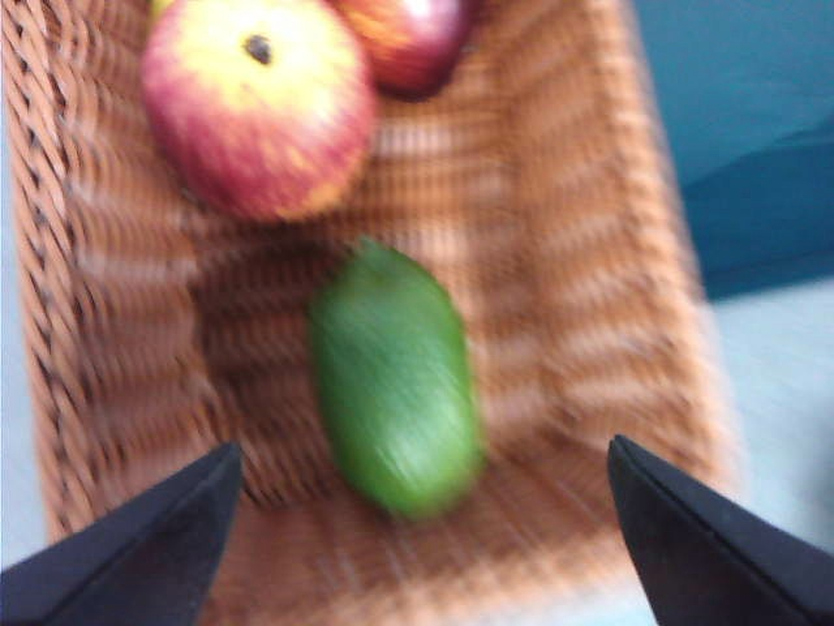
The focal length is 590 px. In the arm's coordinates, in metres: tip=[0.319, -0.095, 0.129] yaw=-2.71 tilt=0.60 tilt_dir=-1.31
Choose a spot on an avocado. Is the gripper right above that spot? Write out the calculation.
Avocado: at (391, 385)
Where the gripper would land: (411, 455)
Gap right in the image ≈ -0.006 m
Gap up in the image ≈ 0.020 m
Image right, in the arm's axes = (cos(yaw), sin(yaw)) = (cos(-2.71), sin(-2.71)) = (-0.908, -0.418)
Image up, in the arm's axes = (-sin(yaw), cos(yaw)) = (0.418, -0.908)
Move = gap right * image right + gap up * image up = -0.006 * (-0.908, -0.418) + 0.020 * (0.418, -0.908) = (0.014, -0.016) m
Target = tip + move = (0.319, -0.095) + (0.014, -0.016) = (0.333, -0.111) m
Length of the move = sqrt(0.014^2 + (-0.016)^2) = 0.021 m
Lined up (within 0.02 m)? 0.021 >= 0.02, so no
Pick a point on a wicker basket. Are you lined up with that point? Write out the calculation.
Wicker basket: at (52, 326)
Where the gripper would land: (411, 455)
Gap right in the image ≈ -0.097 m
Gap up in the image ≈ 0.035 m
Image right, in the arm's axes = (cos(yaw), sin(yaw)) = (cos(-2.71), sin(-2.71)) = (-0.908, -0.418)
Image up, in the arm's axes = (-sin(yaw), cos(yaw)) = (0.418, -0.908)
Move = gap right * image right + gap up * image up = -0.097 * (-0.908, -0.418) + 0.035 * (0.418, -0.908) = (0.103, 0.009) m
Target = tip + move = (0.319, -0.095) + (0.103, 0.009) = (0.422, -0.086) m
Length of the move = sqrt(0.103^2 + 0.009^2) = 0.103 m
Lined up (within 0.02 m)? 0.103 >= 0.02, so no
